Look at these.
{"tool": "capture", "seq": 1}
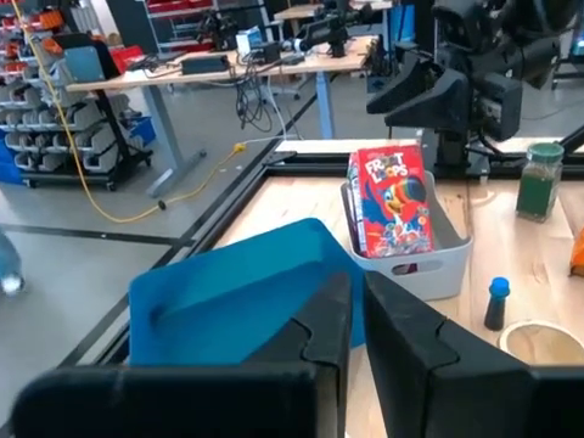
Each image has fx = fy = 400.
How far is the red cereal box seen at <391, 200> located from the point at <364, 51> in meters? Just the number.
1.88
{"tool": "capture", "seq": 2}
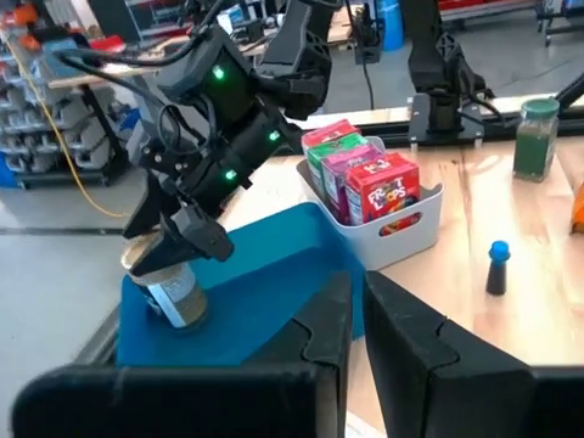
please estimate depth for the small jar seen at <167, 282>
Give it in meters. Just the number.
0.43
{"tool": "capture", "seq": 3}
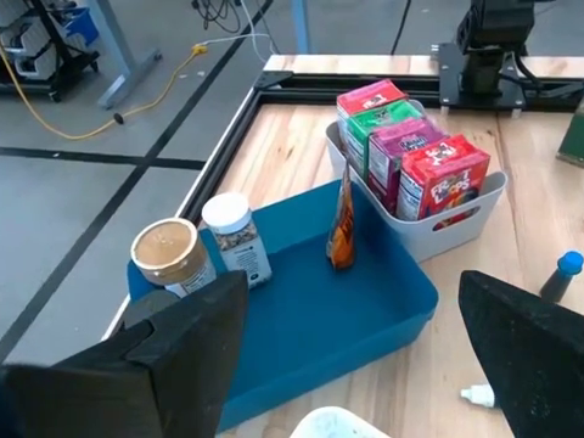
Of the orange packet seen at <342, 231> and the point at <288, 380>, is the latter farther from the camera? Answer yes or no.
no
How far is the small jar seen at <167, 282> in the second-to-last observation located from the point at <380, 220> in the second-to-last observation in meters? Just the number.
0.24
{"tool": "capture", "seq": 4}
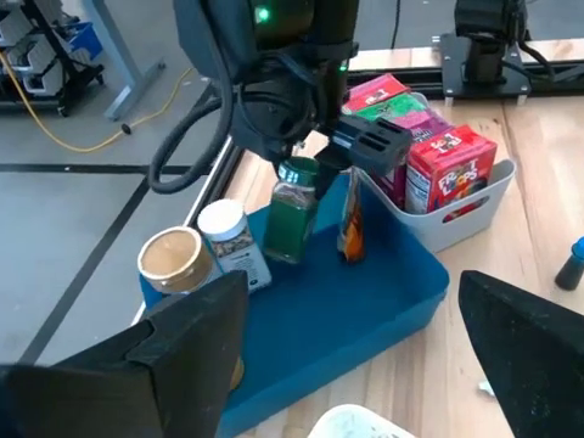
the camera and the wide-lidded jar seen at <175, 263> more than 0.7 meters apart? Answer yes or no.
no
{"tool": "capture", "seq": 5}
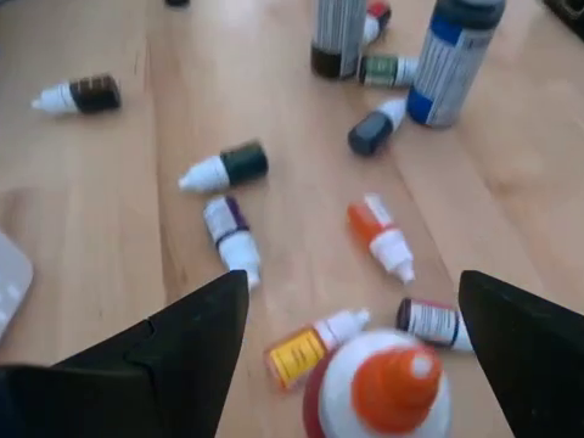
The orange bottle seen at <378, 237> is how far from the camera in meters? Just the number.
0.19
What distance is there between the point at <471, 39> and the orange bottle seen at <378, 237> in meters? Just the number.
0.11
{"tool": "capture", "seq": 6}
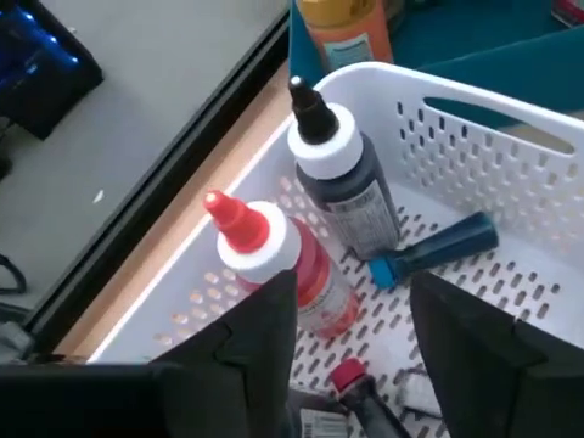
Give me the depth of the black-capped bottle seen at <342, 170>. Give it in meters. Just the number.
0.15
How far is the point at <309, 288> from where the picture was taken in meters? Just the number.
0.15
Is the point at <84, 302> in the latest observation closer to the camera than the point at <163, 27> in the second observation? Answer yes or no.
yes
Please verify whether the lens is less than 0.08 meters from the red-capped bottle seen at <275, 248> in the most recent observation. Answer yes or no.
no
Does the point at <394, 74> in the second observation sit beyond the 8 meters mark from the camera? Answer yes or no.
no
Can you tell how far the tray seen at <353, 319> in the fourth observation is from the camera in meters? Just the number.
0.40
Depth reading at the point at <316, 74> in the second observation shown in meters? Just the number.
0.40
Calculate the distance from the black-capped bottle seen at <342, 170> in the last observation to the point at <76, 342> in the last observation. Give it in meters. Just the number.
0.23
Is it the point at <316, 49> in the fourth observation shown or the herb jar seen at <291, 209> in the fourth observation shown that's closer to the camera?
point at <316, 49> in the fourth observation shown
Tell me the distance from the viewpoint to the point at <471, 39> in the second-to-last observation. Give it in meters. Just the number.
0.20
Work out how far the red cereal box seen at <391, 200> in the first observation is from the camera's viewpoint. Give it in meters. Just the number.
0.42
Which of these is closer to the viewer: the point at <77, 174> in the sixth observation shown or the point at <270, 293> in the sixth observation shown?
point at <270, 293> in the sixth observation shown
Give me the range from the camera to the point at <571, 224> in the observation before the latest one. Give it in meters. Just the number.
0.21
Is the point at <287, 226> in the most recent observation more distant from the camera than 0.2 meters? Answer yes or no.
no
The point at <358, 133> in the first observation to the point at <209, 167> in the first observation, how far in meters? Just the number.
1.19
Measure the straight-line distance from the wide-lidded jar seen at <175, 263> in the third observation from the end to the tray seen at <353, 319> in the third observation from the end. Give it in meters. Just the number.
0.18
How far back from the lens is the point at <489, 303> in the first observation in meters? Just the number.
0.41
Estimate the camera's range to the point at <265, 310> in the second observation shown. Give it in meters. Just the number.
0.47
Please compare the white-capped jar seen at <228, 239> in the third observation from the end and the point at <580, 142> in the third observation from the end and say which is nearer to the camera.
white-capped jar seen at <228, 239> in the third observation from the end
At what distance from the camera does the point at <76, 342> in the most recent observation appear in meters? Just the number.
0.27
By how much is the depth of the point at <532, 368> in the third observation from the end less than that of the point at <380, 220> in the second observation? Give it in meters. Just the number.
0.36
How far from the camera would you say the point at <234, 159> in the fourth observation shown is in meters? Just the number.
0.60
